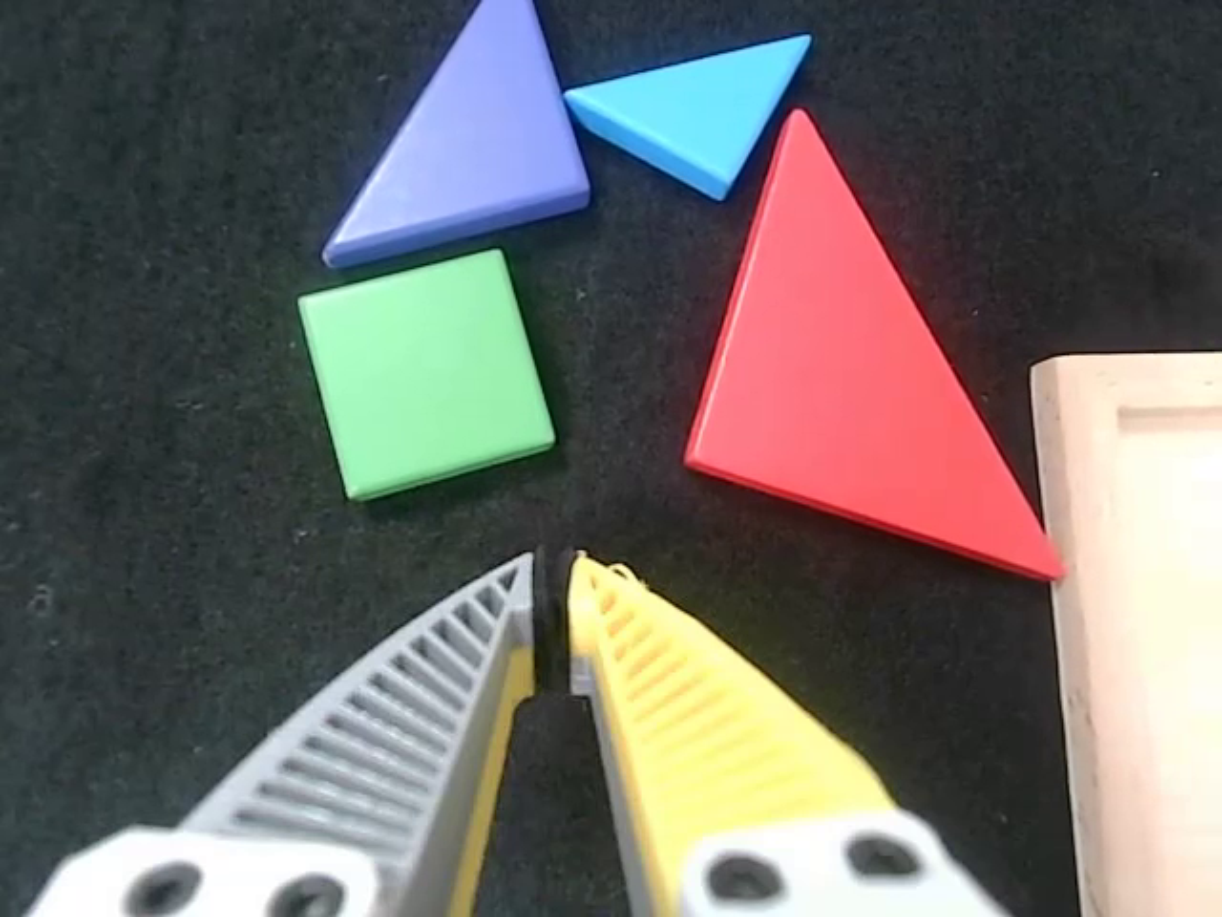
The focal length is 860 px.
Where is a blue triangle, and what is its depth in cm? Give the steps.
Position in the image: (692, 107)
Edge pixels: (686, 61), (718, 199)
Span in the image = √((718 − 686)² + (199 − 61)²) = 142 px
Physical span ≈ 2.7 cm
Distance = focal length × physical span ÷ span in the image = 860 × 2.7 ÷ 142 = 16.4 cm
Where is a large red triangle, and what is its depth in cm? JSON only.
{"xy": [850, 373], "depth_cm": 16.3}
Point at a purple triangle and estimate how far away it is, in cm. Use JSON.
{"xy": [472, 144], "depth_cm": 16.3}
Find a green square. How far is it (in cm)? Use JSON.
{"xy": [424, 373], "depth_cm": 15.7}
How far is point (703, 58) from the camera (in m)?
0.180
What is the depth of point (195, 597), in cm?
16.1
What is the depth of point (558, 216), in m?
0.175
